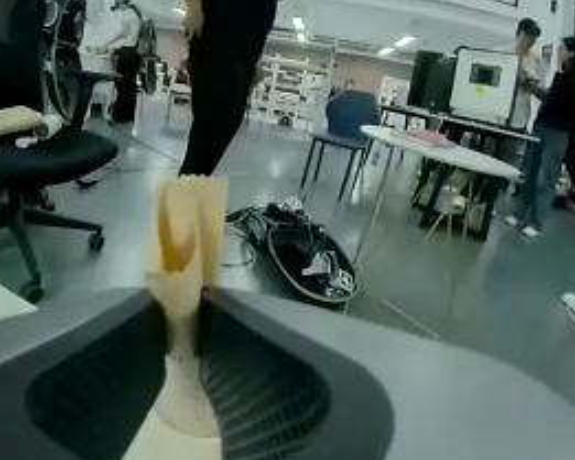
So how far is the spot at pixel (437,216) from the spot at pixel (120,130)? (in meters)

2.950

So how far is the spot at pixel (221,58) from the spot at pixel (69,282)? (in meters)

1.045

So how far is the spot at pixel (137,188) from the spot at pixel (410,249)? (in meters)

1.651

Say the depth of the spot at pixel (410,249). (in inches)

79.1

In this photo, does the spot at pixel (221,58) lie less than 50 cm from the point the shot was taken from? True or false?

false

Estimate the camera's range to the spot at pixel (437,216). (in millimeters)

2506

